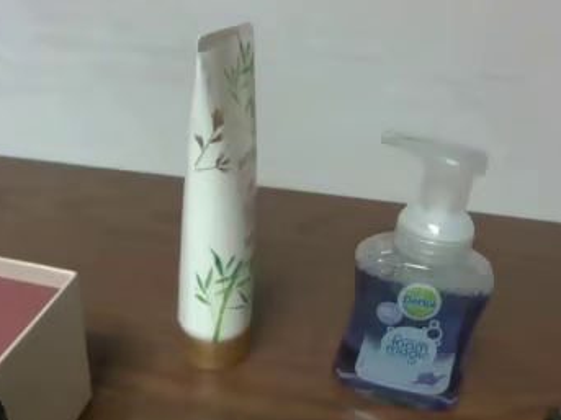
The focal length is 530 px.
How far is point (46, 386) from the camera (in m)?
0.26
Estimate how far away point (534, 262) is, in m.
0.52
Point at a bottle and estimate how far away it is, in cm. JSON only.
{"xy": [424, 273], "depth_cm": 29.0}
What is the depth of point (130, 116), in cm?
58.9
